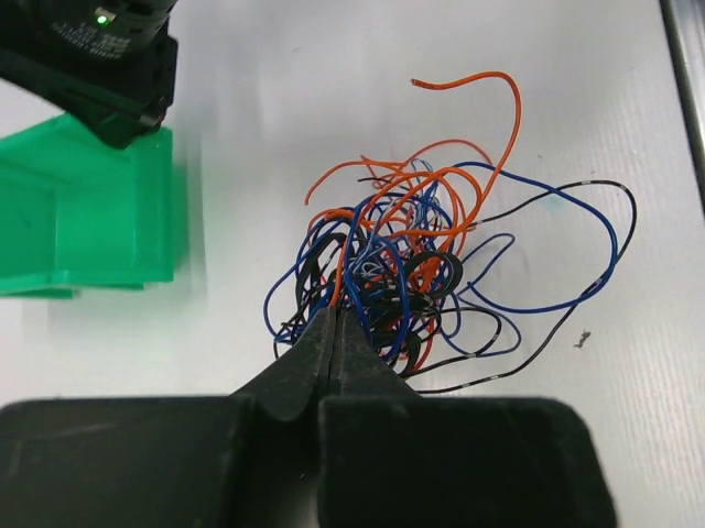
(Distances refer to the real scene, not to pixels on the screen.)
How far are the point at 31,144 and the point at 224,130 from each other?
0.150m

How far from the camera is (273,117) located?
0.339 metres

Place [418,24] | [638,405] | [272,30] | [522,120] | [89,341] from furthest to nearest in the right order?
[89,341]
[272,30]
[418,24]
[522,120]
[638,405]

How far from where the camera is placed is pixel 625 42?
0.848 ft

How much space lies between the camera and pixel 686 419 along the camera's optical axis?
233 mm

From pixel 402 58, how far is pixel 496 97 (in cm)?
7.4

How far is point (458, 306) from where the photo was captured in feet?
0.909

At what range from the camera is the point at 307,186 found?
323mm

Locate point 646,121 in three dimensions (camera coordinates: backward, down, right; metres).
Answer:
(-0.251, -0.088, 0.171)

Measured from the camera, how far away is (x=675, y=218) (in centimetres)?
24.2

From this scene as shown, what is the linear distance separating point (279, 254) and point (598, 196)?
218 mm

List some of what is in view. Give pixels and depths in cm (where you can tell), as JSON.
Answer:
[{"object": "green bin", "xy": [87, 209], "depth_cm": 39.5}, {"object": "cables", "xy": [441, 264]}]

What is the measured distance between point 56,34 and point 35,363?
0.327 m

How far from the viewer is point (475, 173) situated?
282mm

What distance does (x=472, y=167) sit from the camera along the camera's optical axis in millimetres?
284

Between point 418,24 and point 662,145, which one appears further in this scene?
point 418,24

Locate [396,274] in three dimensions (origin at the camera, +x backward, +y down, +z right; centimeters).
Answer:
(-17.0, 0.2, 1.6)

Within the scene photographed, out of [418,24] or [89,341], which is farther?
[89,341]
